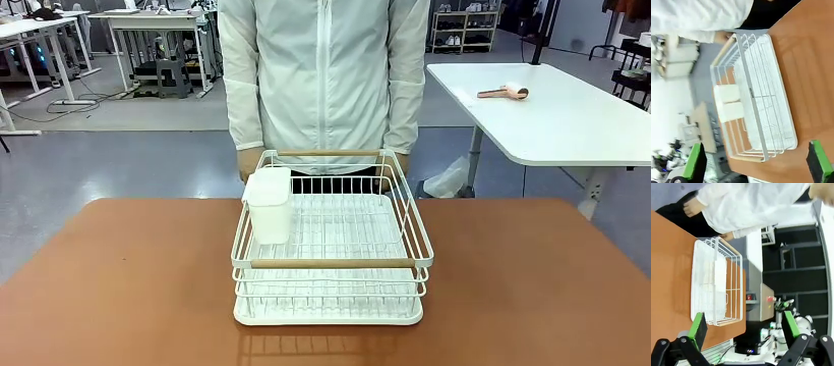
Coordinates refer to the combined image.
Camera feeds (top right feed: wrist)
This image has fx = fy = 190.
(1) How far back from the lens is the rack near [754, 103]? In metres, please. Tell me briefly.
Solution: I'd say 0.551 metres.
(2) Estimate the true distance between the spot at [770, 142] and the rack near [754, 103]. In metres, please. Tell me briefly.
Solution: About 0.248 metres.
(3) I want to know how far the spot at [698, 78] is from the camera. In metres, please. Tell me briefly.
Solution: The depth is 4.915 metres.
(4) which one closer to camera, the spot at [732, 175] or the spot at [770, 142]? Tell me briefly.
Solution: The spot at [770, 142], I think.
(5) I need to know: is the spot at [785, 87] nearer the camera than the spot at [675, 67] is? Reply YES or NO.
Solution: YES
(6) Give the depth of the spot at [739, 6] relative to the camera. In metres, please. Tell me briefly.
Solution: Looks like 0.693 metres.
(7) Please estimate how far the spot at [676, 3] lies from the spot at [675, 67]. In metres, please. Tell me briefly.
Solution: My estimate is 4.679 metres.
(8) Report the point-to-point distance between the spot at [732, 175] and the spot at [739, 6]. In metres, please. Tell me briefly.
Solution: Approximately 2.007 metres.
